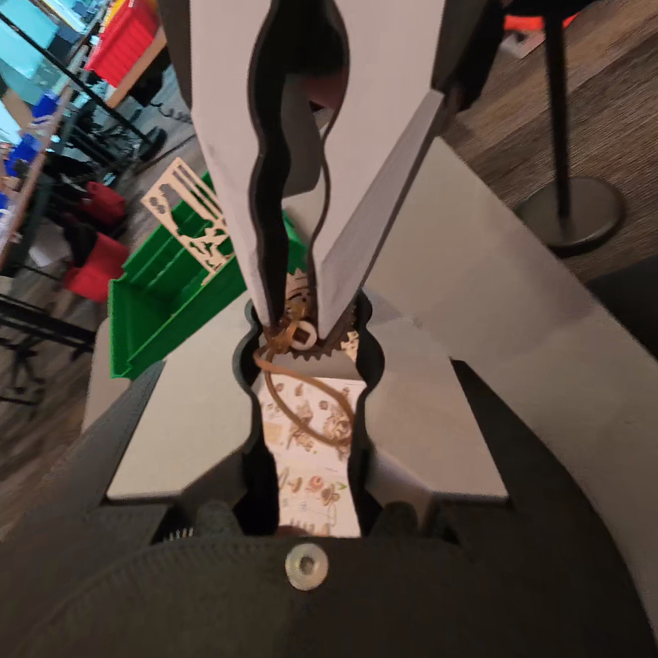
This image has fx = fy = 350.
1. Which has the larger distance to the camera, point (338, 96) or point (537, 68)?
point (537, 68)
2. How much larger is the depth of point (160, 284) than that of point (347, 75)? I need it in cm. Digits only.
50.6
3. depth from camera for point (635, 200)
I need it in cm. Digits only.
91.4
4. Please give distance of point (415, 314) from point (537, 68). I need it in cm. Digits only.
138.7
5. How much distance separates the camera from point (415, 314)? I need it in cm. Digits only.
34.9
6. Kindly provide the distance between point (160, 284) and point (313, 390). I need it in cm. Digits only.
38.0
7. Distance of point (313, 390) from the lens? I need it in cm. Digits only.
36.2
